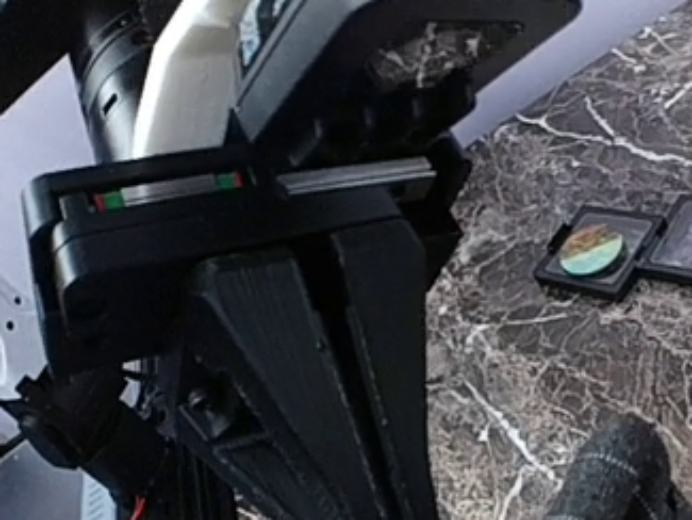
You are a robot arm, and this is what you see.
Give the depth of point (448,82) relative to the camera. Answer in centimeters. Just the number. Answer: 10.7
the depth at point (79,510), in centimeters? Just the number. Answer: 58.1
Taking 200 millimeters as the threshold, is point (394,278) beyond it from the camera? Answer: no
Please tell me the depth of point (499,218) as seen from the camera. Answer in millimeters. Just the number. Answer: 555
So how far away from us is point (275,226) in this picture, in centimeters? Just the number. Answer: 14.0
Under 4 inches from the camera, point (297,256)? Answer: no
